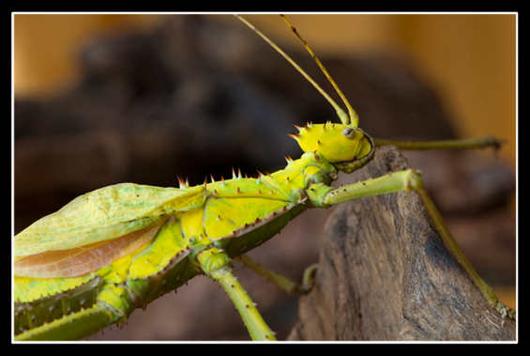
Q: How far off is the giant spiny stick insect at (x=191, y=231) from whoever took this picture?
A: around 4.6 inches
